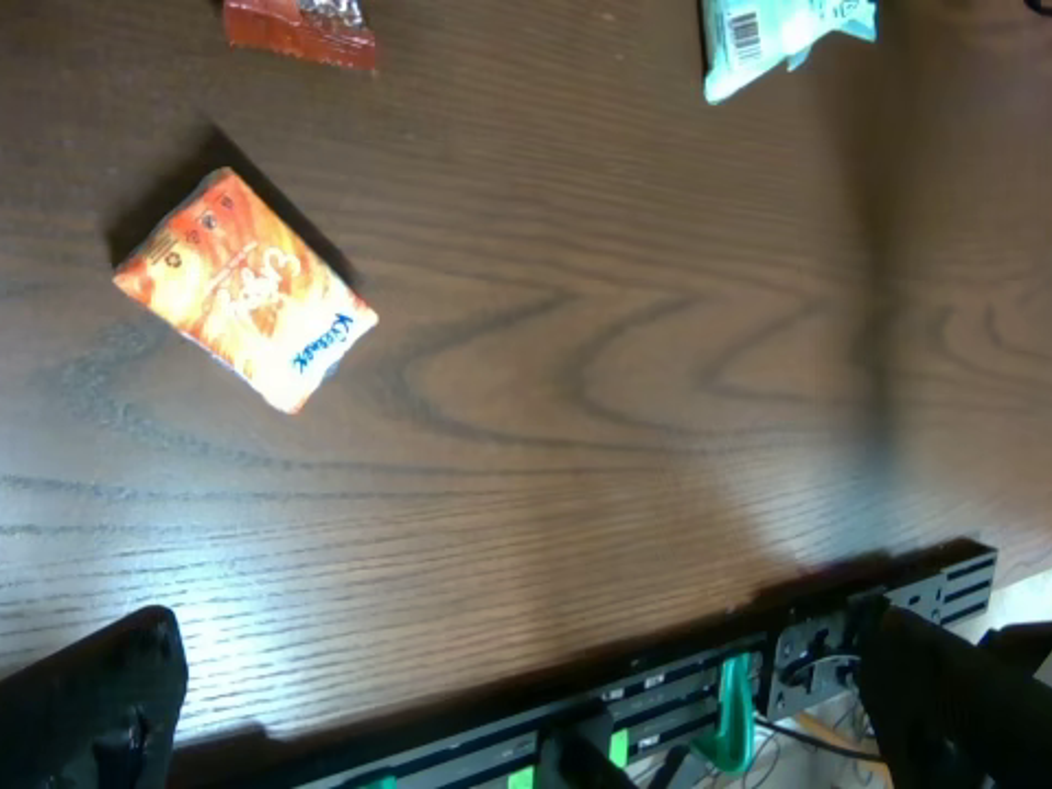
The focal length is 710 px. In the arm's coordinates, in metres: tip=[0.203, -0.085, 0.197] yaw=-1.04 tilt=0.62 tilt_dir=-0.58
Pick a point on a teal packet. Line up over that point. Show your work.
Teal packet: at (761, 31)
Spot straight below the gripper: (215, 391)
Offset right in the image: about 0.274 m
Offset up in the image: about 0.168 m
Image right, in the arm's axes = (cos(yaw), sin(yaw)) = (cos(-1.04), sin(-1.04)) = (0.506, -0.862)
Image up, in the arm's axes = (-sin(yaw), cos(yaw)) = (0.862, 0.506)
Move = offset right * image right + offset up * image up = 0.274 * (0.506, -0.862) + 0.168 * (0.862, 0.506) = (0.283, -0.151) m
Goal = tip + move = (0.203, -0.085) + (0.283, -0.151) = (0.486, -0.236) m
Length of the move = sqrt(0.283^2 + (-0.151)^2) = 0.321 m
Already lined up (within 0.02 m)? 0.321 >= 0.02, so no
